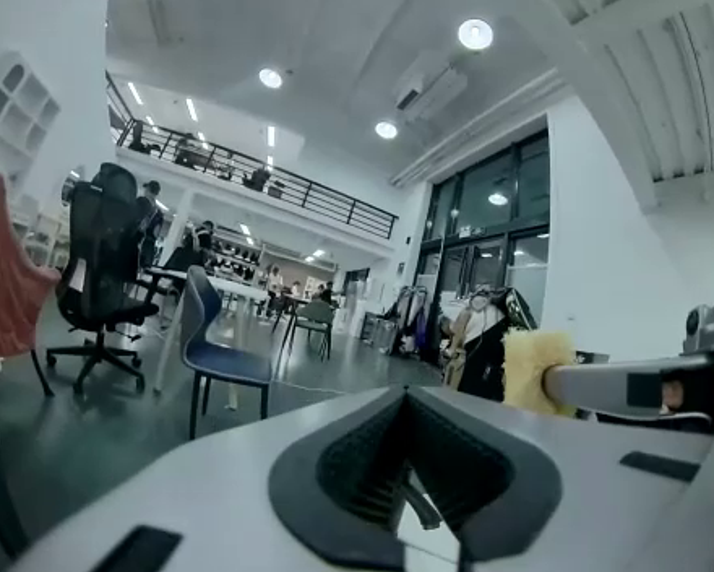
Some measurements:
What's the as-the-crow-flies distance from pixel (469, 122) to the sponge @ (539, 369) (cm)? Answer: They're about 473 cm apart.
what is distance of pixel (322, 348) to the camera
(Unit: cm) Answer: Pixel (322, 348) sits about 325 cm away.
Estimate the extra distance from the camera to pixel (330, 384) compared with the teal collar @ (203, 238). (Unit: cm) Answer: I can't see the teal collar here.
